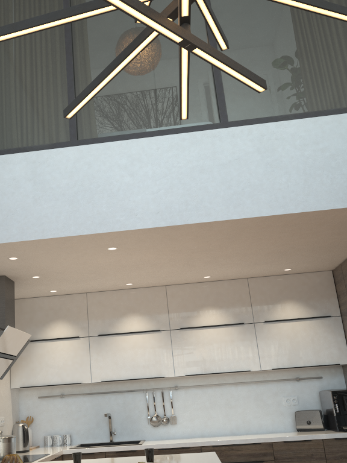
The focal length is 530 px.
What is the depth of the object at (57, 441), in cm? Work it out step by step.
Edges: (43, 441), (71, 440)
Real size ≈ 28.8 cm
Size in pixels = sqrt((71 - 43)^2 + (441 - 440)^2) = 28 px
Depth = focal length * real size / size in pixels = 530 * 28.8 / 28 = 545.1 cm
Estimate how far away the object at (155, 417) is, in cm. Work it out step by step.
Edges: (162, 390), (162, 424)
Real size ≈ 36.1 cm
Size in pixels = 424 - 390 = 34 px
Depth = focal length * real size / size in pixels = 530 * 36.1 / 34 = 562.7 cm
